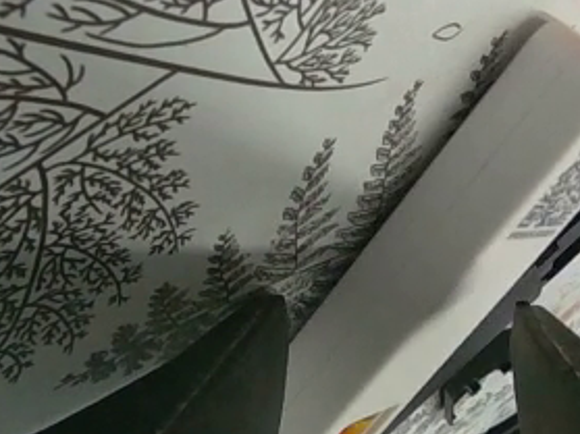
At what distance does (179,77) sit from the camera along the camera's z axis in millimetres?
94

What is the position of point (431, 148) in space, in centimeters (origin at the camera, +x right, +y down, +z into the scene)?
(2.6, -1.3, 15.0)

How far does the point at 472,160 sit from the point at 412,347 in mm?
40

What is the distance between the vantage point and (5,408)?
4.78 inches

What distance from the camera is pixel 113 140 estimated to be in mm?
95

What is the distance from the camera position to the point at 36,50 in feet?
0.26

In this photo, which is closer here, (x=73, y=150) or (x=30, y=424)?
(x=73, y=150)

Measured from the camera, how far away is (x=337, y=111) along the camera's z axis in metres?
0.12

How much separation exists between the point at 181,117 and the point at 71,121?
15 mm

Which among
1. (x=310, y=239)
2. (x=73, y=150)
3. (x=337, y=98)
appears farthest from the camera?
(x=310, y=239)

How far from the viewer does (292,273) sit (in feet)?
0.49

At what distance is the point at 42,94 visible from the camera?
0.273ft

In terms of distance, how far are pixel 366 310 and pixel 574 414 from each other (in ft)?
0.22

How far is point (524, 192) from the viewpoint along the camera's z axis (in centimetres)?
13.5

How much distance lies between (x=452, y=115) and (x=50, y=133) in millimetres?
78

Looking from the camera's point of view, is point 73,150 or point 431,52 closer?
point 73,150

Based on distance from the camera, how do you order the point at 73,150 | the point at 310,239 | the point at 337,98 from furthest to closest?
the point at 310,239 → the point at 337,98 → the point at 73,150

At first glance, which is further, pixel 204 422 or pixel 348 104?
pixel 348 104

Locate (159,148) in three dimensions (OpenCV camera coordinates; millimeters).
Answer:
(-15, -8, 101)

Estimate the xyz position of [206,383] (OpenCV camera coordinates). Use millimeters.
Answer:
(-10, 20, 103)

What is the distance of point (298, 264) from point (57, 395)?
0.151 feet

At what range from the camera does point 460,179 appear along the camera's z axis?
0.464 feet
